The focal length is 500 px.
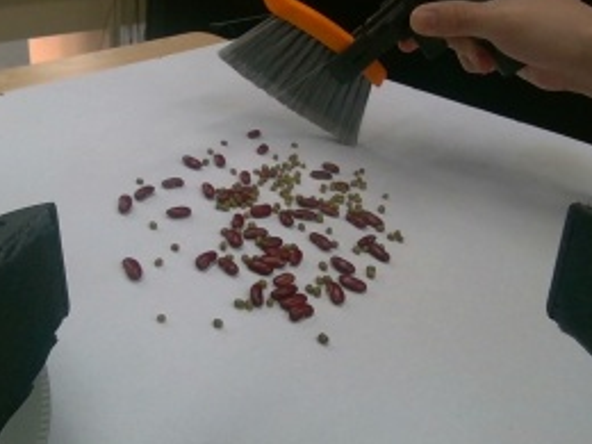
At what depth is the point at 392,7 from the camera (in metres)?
0.382

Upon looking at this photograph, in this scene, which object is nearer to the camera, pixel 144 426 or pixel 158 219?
pixel 144 426

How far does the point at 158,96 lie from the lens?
1.556 feet

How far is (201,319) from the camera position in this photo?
0.813 feet

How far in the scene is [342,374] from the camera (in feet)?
0.783

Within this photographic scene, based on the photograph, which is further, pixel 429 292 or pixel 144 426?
pixel 429 292

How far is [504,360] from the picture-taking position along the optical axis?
267 millimetres

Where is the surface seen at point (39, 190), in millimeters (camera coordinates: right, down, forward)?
(-169, -21, 311)

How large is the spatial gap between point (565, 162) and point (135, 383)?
0.476m

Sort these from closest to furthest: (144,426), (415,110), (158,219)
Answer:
(144,426) < (158,219) < (415,110)

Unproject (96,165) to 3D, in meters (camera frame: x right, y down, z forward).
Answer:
(-0.146, -0.042, 0.350)

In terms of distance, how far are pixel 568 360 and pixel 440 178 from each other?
0.638 feet

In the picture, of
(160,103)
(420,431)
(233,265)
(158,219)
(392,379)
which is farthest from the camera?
(160,103)

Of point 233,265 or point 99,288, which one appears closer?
point 99,288

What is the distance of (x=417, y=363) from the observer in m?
0.254

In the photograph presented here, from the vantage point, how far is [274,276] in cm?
28.3

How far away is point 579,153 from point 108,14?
66.88 inches

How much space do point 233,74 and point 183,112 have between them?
0.137 meters

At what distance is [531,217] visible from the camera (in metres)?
0.404

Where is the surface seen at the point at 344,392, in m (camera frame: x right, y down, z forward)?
(0.022, 0.078, 0.230)

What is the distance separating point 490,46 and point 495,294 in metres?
0.198

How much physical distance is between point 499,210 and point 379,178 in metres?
0.097

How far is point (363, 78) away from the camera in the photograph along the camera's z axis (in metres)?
0.425
